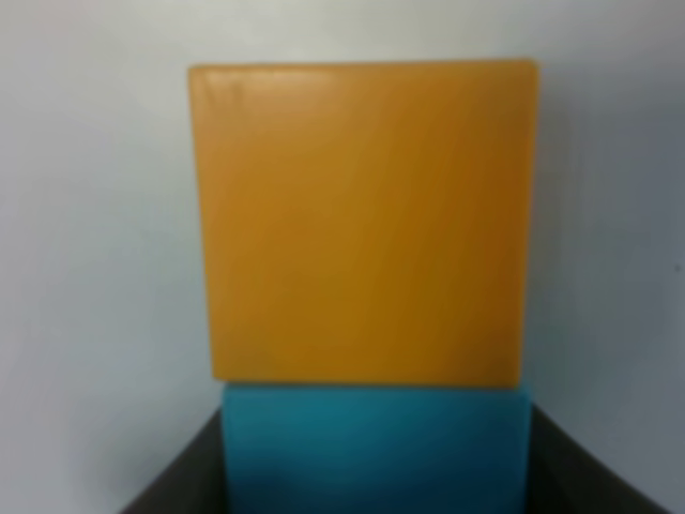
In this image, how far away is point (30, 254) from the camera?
0.123m

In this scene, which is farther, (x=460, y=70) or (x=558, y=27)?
(x=558, y=27)

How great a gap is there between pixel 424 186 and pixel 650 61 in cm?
5.4

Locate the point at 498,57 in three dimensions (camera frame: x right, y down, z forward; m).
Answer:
(0.027, -0.035, 0.111)

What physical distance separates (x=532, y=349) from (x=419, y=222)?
5.2 cm

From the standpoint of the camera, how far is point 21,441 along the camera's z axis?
13.2 centimetres

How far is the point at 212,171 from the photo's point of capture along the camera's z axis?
84mm

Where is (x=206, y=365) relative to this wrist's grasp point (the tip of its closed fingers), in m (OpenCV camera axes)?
(-0.031, -0.010, 0.006)

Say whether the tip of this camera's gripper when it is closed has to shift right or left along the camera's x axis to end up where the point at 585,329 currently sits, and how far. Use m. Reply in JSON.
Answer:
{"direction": "right", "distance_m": 0.041}

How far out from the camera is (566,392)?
0.408 feet

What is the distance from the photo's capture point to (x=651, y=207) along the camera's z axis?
0.375ft

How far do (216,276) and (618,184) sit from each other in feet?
0.237

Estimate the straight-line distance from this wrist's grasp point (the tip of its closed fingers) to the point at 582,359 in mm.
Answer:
43

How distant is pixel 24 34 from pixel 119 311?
52 mm

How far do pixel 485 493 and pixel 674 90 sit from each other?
73 mm

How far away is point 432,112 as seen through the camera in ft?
0.261

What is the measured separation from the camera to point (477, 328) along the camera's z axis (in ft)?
0.285

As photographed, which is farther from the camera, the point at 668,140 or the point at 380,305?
the point at 668,140

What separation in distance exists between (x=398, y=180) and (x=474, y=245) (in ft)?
0.043

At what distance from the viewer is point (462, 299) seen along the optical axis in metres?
0.086

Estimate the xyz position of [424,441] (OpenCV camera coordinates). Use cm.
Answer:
(1.2, 2.6, 9.2)

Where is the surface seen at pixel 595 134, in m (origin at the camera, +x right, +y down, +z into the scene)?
(0.044, -0.022, 0.112)

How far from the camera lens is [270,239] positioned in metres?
0.085

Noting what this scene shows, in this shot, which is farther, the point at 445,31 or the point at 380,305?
the point at 445,31
